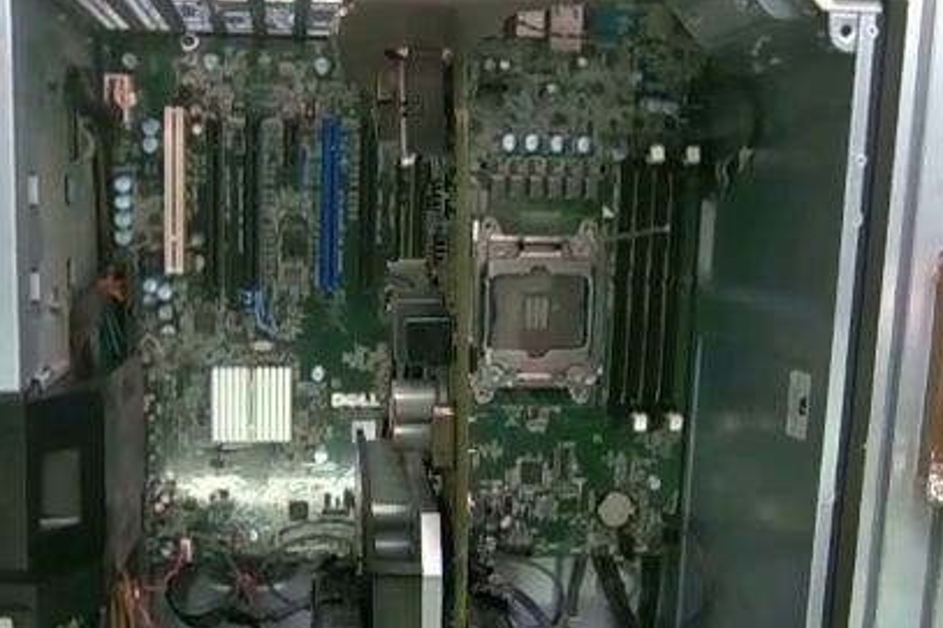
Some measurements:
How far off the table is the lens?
51.5 cm
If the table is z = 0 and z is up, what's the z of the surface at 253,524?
2.1 cm
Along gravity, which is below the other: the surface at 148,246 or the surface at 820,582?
the surface at 148,246
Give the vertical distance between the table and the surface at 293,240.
2.0 cm
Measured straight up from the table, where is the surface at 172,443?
2.1 cm
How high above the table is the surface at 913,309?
0.0 cm
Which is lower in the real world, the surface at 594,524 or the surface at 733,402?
the surface at 594,524
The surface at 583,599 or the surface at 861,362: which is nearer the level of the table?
the surface at 583,599
